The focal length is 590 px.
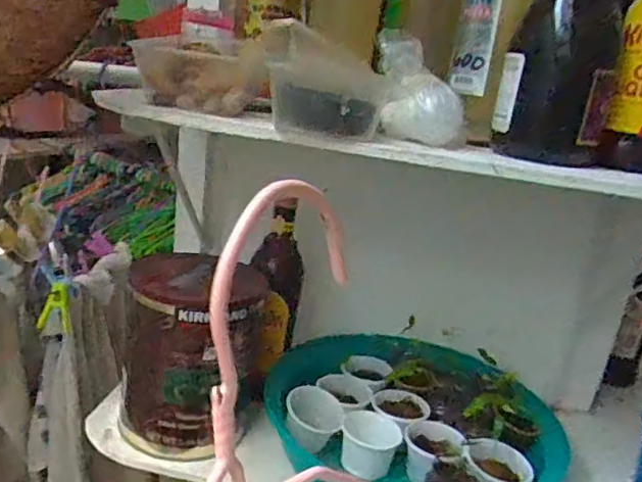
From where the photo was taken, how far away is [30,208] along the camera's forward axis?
0.817 meters

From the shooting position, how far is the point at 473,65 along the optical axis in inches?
23.67

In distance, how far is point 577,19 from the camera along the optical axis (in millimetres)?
521

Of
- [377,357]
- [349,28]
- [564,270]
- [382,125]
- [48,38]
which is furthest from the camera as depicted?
[564,270]

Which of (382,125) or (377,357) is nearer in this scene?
(382,125)

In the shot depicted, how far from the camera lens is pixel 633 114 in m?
0.547

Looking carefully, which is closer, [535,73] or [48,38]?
[48,38]

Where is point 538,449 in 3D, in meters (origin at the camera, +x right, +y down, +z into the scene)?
(0.263, 0.252, 0.717)

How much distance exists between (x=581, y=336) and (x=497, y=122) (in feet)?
1.802

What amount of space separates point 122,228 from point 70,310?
192 millimetres

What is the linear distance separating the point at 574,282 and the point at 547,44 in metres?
0.488

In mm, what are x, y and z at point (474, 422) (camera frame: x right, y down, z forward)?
(181, 214, 699)

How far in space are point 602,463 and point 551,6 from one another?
0.709m

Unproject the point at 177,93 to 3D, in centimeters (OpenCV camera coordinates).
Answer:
(-13.4, -13.7, 54.4)

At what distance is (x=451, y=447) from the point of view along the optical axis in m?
0.674

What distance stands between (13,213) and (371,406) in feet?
1.817

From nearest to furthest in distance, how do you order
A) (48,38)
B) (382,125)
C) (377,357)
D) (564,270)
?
(48,38) → (382,125) → (377,357) → (564,270)

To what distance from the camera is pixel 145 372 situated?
2.129 ft

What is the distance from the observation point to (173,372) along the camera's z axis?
0.628m

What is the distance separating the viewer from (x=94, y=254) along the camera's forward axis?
2.813 feet

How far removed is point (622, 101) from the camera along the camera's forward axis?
21.51 inches

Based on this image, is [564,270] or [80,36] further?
[564,270]

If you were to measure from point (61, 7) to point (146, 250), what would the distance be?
48.1cm
